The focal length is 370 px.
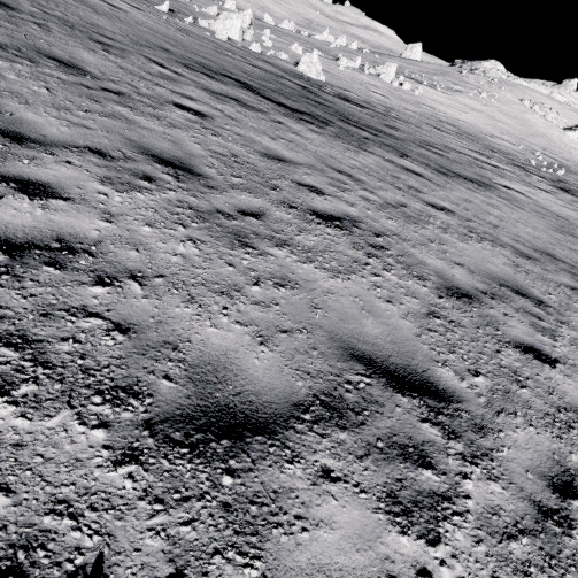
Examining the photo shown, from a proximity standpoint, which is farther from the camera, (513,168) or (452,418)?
(513,168)

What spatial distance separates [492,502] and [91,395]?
8.84ft

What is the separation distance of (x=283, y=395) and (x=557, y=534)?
210cm

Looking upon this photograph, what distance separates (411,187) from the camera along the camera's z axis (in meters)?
9.27

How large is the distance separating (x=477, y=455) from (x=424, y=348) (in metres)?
1.14

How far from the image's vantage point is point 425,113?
27.6 meters

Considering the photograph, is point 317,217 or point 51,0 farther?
point 51,0

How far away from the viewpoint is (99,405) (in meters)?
2.06

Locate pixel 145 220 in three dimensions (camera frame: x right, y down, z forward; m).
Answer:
(-1.45, -0.69, 3.74)

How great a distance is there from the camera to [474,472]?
263 centimetres

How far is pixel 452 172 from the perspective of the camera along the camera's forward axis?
1365 centimetres

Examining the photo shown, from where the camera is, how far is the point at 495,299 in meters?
5.43

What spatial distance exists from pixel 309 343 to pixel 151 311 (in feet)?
4.26

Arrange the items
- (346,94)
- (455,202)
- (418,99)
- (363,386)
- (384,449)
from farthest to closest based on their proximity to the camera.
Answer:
(418,99)
(346,94)
(455,202)
(363,386)
(384,449)

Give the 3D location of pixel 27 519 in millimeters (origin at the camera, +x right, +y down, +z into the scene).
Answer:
(-1120, 990, 1549)

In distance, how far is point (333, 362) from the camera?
120 inches

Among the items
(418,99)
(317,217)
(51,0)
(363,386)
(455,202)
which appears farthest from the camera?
(418,99)

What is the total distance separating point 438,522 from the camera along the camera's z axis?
221 cm

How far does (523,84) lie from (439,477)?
77.2 metres

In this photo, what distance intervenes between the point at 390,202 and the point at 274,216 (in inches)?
137

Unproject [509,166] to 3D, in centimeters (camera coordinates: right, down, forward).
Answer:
(1311, -727, 2200)

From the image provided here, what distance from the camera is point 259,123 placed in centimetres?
873

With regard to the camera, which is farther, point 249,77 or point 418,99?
point 418,99
